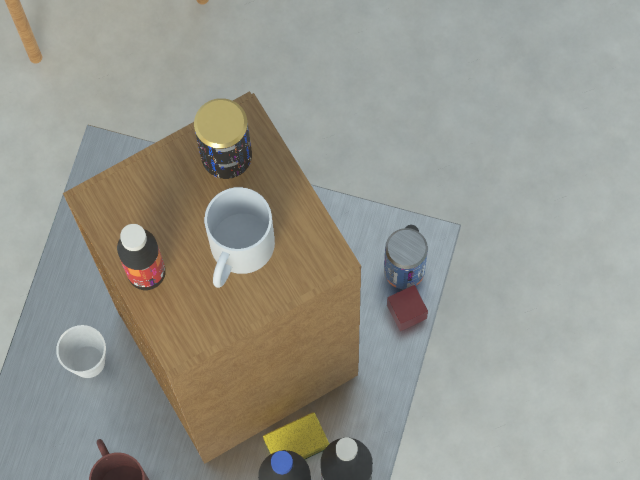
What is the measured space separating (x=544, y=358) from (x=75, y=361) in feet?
3.79

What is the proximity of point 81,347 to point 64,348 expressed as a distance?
53mm

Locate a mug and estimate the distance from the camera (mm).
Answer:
[116, 466], 2782 mm

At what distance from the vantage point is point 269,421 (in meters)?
2.78

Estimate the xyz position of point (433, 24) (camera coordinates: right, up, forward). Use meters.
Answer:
(0.244, 0.463, 3.855)

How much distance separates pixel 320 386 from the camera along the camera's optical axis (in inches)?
108.43

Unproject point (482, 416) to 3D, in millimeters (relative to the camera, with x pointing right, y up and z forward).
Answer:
(325, -354, 3595)

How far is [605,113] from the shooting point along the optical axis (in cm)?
378.7

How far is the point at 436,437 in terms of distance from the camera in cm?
358.4

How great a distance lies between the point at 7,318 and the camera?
367.1 centimetres

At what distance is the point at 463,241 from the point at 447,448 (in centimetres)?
43.4

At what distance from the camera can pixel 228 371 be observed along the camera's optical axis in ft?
7.76

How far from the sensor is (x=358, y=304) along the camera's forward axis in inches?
95.63

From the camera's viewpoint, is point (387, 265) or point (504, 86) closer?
point (387, 265)

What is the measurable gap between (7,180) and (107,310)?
97.5 centimetres

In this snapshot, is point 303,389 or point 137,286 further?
point 303,389

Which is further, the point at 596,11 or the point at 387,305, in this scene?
the point at 596,11

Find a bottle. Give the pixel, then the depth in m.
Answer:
(141, 257), 2.162 m

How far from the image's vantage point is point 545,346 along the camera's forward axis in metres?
3.64
